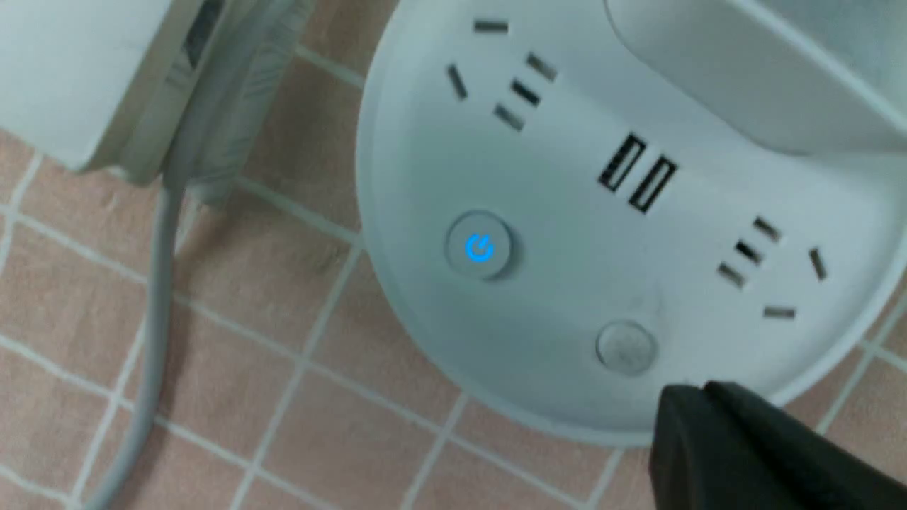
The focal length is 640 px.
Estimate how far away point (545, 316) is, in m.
0.154
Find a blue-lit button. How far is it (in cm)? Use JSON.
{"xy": [480, 234], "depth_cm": 14.9}
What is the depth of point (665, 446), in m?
0.102
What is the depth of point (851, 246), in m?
0.147
